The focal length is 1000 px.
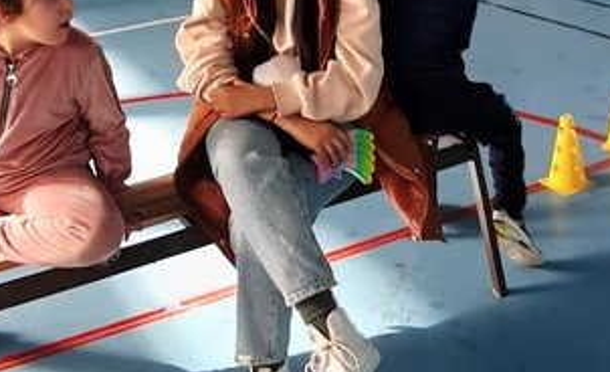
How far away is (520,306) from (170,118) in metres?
2.19

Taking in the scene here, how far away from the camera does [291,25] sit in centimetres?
253

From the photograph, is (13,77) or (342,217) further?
(342,217)

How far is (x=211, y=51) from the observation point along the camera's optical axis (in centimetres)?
252

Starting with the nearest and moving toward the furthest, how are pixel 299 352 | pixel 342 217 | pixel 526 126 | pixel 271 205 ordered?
pixel 271 205
pixel 299 352
pixel 342 217
pixel 526 126

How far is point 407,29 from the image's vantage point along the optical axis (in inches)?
106

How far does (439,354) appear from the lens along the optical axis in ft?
8.64

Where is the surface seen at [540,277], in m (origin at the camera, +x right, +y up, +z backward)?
(0.70, -0.27, -2.97)

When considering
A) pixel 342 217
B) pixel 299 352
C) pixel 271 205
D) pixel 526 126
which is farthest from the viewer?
pixel 526 126

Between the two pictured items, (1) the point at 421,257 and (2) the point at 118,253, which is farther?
(1) the point at 421,257

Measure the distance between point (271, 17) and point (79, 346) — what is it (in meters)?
1.07

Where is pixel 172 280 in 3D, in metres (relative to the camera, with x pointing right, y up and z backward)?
(-0.42, -0.30, -3.14)

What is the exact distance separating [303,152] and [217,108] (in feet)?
0.79

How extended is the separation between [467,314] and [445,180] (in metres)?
1.00

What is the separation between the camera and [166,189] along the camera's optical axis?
256 cm

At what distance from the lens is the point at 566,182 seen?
3488mm

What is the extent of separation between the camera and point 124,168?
2.55 metres

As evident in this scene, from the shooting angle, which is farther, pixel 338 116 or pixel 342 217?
pixel 342 217

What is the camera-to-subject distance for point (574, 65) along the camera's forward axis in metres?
4.79

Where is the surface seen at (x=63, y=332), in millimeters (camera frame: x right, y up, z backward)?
(-702, -426, -2889)

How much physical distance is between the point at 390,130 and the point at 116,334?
994 mm

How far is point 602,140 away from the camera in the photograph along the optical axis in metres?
3.90

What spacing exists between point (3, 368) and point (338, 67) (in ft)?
4.05
